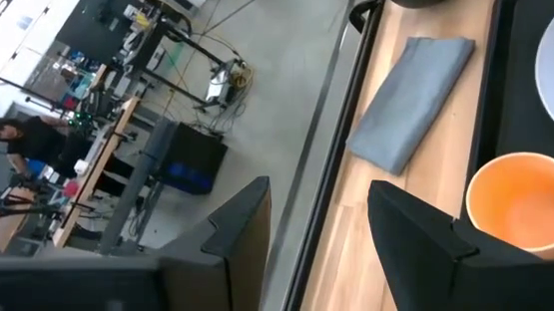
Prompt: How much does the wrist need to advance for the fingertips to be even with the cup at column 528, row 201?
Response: 189mm.

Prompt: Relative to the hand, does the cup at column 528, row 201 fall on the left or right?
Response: Right.

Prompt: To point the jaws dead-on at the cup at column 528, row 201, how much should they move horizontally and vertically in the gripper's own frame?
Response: Right 233mm; down 121mm.

